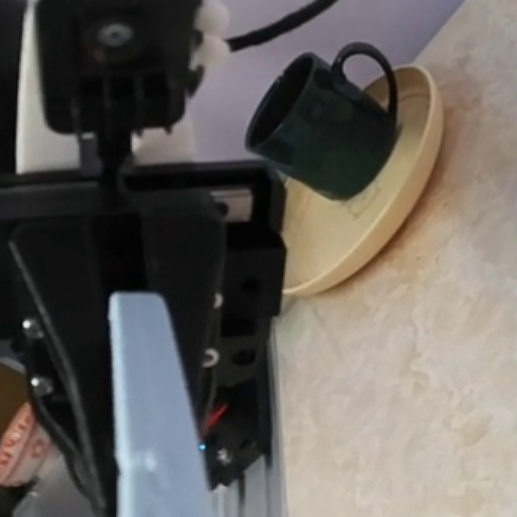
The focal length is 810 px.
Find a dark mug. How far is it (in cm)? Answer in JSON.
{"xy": [320, 129], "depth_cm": 57.8}
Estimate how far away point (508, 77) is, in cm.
50.8
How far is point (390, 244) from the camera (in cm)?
53.9
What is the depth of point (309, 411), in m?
0.52
